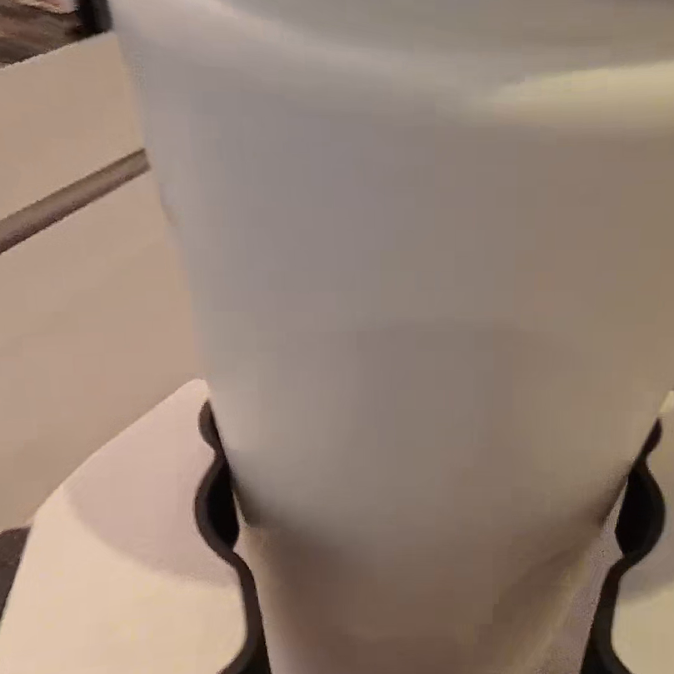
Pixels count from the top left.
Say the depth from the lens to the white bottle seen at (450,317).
Estimated at 0.060 meters.

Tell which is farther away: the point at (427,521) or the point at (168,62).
The point at (427,521), it's more distant.

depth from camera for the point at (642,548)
Looks like 0.087 meters.

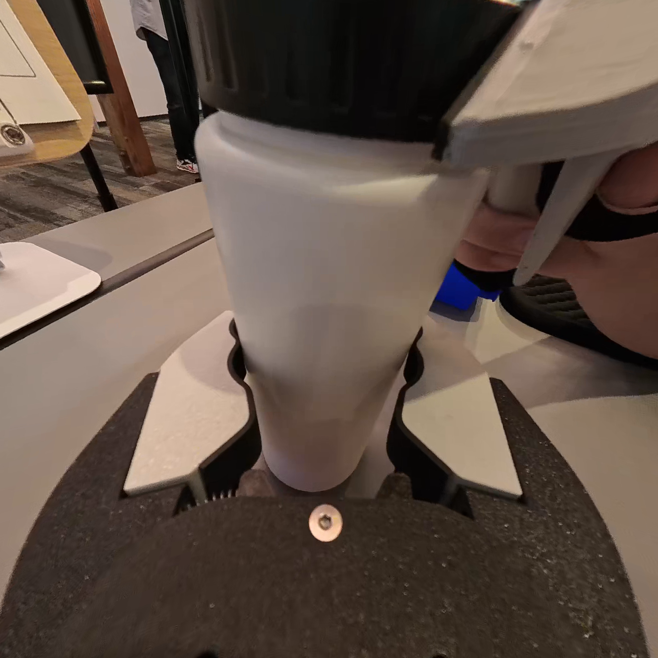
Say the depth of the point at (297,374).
Estimated at 0.085 meters.

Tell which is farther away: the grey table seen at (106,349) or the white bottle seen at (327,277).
The grey table, it's more distant.

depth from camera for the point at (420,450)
Looks like 0.066 meters.

